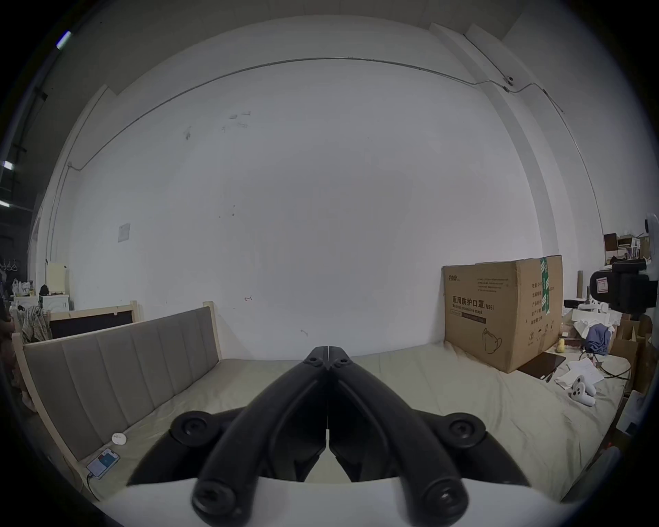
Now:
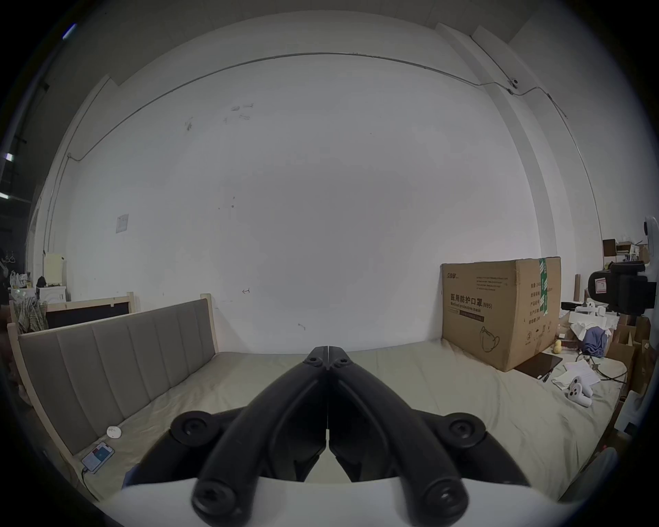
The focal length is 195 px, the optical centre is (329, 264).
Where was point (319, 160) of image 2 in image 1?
[317, 166]
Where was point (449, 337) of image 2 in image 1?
[452, 340]
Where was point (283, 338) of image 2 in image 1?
[286, 344]
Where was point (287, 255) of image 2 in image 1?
[288, 262]
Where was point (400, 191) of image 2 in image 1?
[399, 194]
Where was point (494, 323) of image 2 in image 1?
[495, 324]
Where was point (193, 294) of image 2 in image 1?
[195, 302]
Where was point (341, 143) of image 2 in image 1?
[339, 149]
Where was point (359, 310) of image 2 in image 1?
[361, 314]
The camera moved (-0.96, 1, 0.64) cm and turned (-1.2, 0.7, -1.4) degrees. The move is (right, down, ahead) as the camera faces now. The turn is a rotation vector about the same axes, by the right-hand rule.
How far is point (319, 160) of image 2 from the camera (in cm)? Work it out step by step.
In image 1: (317, 166)
Lens distortion: too large to triangulate
Depth by eye ≈ 117.1 cm
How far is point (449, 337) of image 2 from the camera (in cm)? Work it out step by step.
In image 1: (452, 340)
Lens distortion: too large to triangulate
Depth by eye ≈ 105.5 cm
